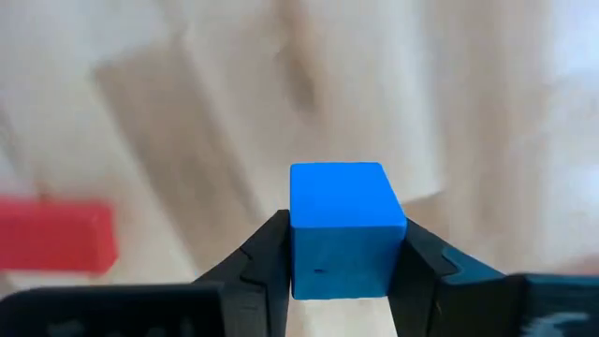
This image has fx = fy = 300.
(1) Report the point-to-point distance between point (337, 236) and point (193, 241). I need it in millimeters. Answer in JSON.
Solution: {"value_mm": 101}
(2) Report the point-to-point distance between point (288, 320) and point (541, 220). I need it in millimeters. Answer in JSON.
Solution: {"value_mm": 151}
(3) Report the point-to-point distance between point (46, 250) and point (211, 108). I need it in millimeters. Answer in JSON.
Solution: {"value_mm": 99}
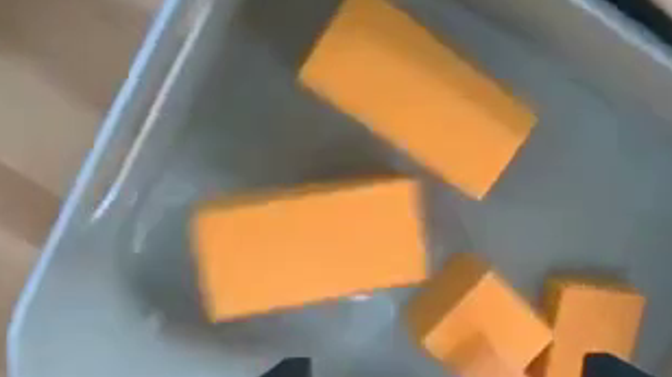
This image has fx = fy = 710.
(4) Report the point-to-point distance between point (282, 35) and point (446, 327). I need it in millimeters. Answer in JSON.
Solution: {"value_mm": 98}
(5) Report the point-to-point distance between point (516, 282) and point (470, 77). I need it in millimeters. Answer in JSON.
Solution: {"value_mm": 83}
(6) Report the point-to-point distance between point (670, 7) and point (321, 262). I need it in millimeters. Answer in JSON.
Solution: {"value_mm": 135}
